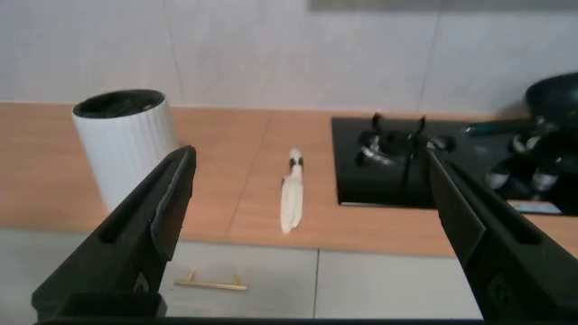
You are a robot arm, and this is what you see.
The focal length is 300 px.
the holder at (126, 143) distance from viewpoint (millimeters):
448
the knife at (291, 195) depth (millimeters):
571
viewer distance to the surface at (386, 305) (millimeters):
571
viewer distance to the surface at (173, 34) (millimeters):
871
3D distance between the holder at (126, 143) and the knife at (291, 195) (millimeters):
296
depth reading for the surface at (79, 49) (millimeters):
926
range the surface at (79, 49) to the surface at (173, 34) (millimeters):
330
